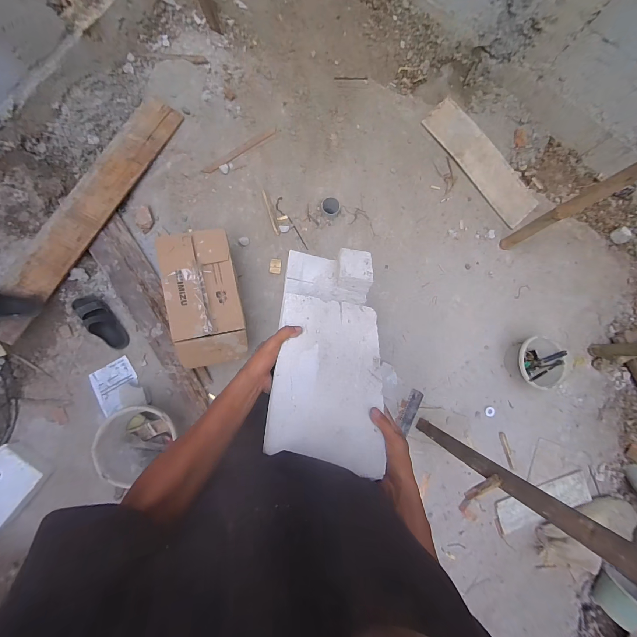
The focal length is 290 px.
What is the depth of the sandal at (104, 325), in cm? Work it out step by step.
Edge pixels: (83, 296), (121, 349)
Real size ≈ 28.5 cm
Size in pixels = √((121 − 83)² + (349 − 296)²) = 65 px
Depth = focal length × real size ÷ size in pixels = 290 × 28.5 ÷ 65 = 127.2 cm
